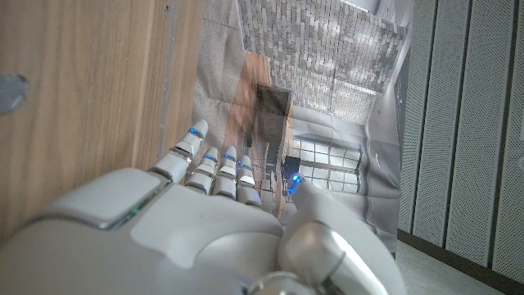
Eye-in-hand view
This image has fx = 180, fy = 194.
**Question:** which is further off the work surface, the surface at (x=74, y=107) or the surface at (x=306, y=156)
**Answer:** The surface at (x=306, y=156)

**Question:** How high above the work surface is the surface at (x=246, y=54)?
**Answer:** About 0.14 meters

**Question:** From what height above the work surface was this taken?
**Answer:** About 0.09 meters

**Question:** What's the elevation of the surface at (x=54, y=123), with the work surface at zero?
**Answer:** About 0.00 meters

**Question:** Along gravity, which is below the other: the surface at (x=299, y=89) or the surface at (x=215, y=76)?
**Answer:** The surface at (x=215, y=76)

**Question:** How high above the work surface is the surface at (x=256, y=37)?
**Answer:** About 0.17 meters

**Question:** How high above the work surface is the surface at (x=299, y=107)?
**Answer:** About 0.34 meters

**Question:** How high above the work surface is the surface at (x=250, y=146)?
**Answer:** About 0.19 meters

